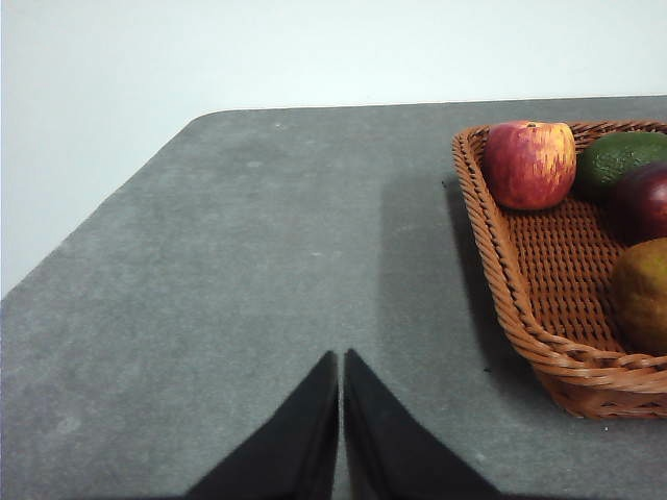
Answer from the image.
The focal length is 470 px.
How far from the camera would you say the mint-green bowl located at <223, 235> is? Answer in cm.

No mint-green bowl visible.

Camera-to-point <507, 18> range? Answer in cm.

63

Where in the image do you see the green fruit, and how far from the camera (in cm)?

<620, 158>, 36 centimeters

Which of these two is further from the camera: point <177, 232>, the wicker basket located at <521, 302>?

point <177, 232>

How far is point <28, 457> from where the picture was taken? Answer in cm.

23

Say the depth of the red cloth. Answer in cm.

No red cloth visible.

